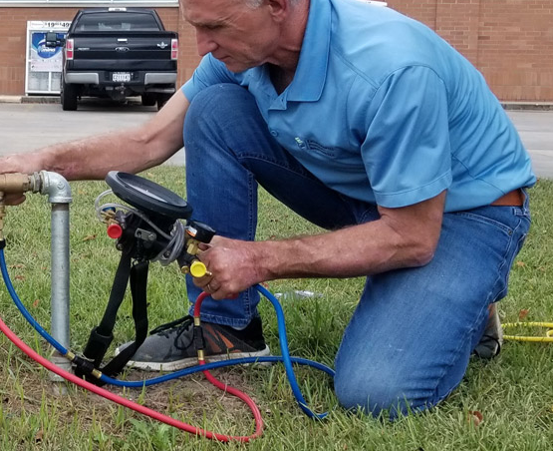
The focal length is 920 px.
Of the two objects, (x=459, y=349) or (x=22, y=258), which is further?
(x=22, y=258)

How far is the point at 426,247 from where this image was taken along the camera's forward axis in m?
2.55

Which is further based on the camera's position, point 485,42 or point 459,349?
point 485,42

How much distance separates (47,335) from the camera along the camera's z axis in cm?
253

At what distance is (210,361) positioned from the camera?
9.58ft

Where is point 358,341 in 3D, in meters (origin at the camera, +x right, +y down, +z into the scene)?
(0.24, 0.33, 2.68)

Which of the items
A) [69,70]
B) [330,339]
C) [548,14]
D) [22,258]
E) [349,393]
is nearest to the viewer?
[349,393]

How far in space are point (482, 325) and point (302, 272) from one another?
0.67m

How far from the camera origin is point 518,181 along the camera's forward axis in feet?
9.14

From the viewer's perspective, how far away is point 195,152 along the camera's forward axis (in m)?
2.91

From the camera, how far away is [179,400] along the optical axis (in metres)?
2.74

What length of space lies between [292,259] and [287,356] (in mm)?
344

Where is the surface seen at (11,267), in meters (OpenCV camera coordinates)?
(-1.17, 0.19, 4.07)

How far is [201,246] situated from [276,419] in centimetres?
57

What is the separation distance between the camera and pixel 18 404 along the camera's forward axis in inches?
102

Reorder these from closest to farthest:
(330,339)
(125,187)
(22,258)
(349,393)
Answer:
(125,187), (349,393), (330,339), (22,258)

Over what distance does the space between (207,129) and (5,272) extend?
2.54 ft

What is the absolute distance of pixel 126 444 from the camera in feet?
7.67

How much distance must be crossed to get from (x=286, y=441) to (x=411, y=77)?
988mm

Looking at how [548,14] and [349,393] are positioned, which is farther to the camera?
[548,14]

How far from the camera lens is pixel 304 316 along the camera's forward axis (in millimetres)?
3441

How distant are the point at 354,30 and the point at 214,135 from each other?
23.3 inches

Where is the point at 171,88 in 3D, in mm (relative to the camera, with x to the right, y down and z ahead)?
(-1728, -2262, 15094)
